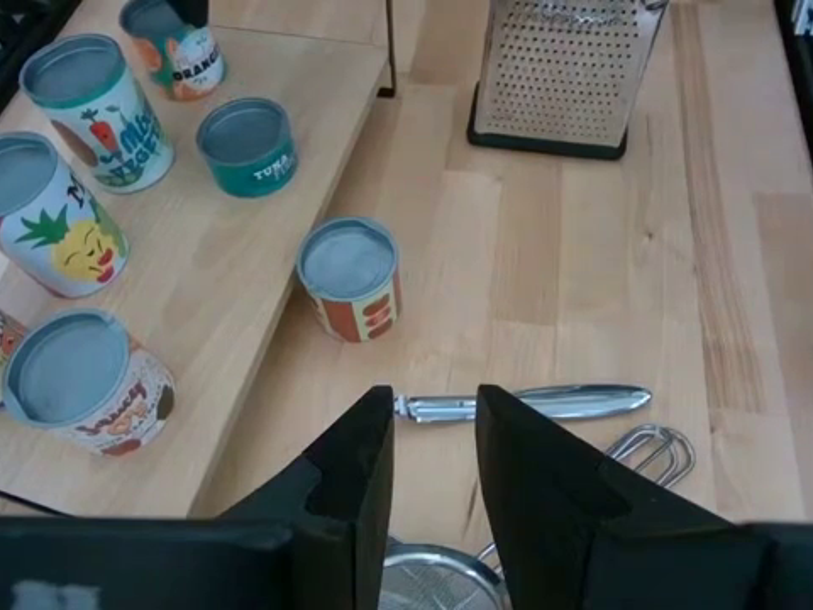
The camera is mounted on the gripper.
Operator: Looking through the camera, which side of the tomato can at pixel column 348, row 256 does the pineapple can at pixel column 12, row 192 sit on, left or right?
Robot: Left.
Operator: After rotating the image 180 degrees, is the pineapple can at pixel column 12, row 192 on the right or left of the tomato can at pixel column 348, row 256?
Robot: Right.
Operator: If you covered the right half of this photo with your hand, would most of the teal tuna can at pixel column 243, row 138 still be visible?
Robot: Yes.
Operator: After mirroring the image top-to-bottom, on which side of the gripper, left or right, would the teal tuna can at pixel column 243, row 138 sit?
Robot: Left.
